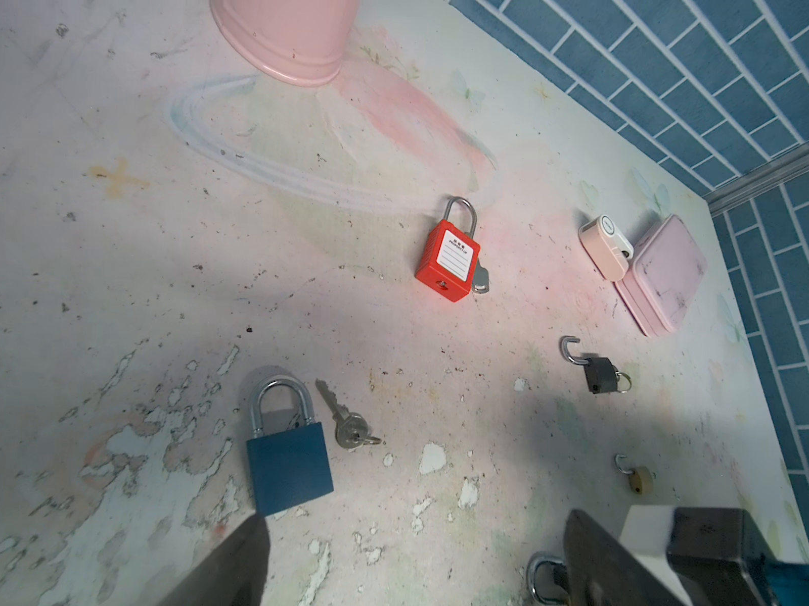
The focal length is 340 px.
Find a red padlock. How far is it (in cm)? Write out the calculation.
Location: (448, 261)
Edge pixels: (427, 239), (477, 256)
Span in the image = sqrt((477 - 427)^2 + (256 - 239)^2) = 53 px
True span ≈ 4.2 cm
Depth = focal length * true span / span in the image = 340 * 4.2 / 53 = 26.9 cm
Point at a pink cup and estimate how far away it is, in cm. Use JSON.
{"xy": [286, 34], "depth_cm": 22.1}
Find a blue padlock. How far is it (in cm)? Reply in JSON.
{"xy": [286, 457], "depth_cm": 17.2}
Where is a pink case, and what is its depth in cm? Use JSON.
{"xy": [657, 287], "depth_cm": 38.3}
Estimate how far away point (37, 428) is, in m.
0.141
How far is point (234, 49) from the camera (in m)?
0.235
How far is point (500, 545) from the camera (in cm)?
23.3
